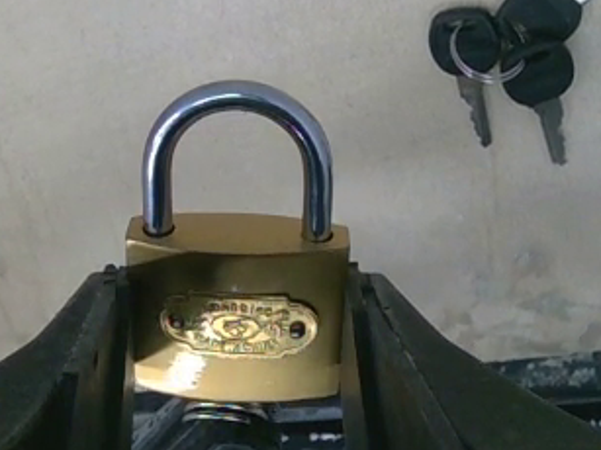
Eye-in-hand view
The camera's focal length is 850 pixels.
the brass padlock at (231, 272) distance from viewpoint ... 13.6 cm
est. length of the brass padlock at (231, 272) ... 5.4 cm
the brass padlock at (231, 272) aperture needed ... 3.6 cm
the steel shackle at (220, 96) camera range ... 13.1 cm
